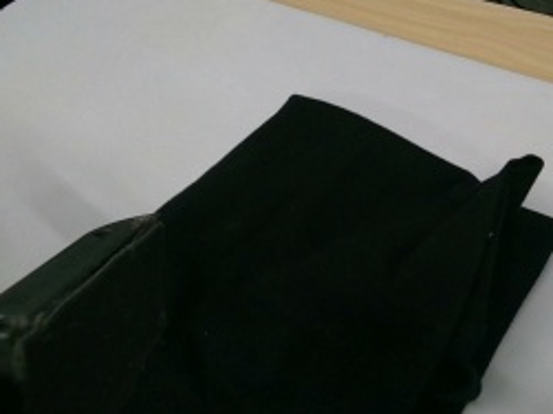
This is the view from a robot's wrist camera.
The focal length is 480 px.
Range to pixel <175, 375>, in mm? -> Relative to the camera, pixel <175, 375> sits at a depth of 235 millimeters.
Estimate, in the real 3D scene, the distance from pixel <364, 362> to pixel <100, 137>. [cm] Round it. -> A string stretched from pixel <364, 362> to pixel <100, 137> would measure 26 centimeters.
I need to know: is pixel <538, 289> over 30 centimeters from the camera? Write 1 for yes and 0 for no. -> 0
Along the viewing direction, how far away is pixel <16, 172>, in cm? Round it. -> Pixel <16, 172> appears at a camera distance of 37 centimeters.
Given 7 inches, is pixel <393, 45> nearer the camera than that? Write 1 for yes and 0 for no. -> 0
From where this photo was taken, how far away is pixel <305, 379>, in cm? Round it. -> Pixel <305, 379> has a depth from the camera of 21 centimeters.
